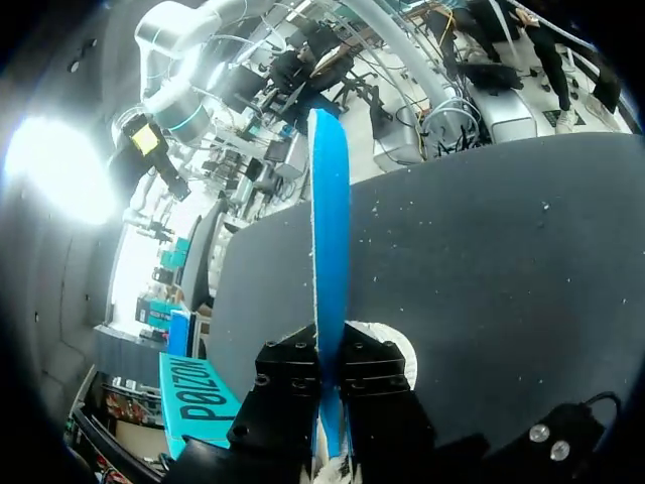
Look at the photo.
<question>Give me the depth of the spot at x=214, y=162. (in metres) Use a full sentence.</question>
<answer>The spot at x=214, y=162 has a depth from the camera of 2.964 metres.</answer>
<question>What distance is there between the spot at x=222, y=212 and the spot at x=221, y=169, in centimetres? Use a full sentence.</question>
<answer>The vector from the spot at x=222, y=212 to the spot at x=221, y=169 has a length of 265.4 centimetres.</answer>
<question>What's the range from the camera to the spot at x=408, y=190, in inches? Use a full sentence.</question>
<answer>The spot at x=408, y=190 has a depth from the camera of 8.0 inches.</answer>
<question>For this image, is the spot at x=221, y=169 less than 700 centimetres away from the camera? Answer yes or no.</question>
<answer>Yes.</answer>
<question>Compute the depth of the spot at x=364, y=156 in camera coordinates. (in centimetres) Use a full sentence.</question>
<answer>The camera is separated from the spot at x=364, y=156 by 146.8 centimetres.</answer>
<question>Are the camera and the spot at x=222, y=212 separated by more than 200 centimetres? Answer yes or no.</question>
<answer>No.</answer>
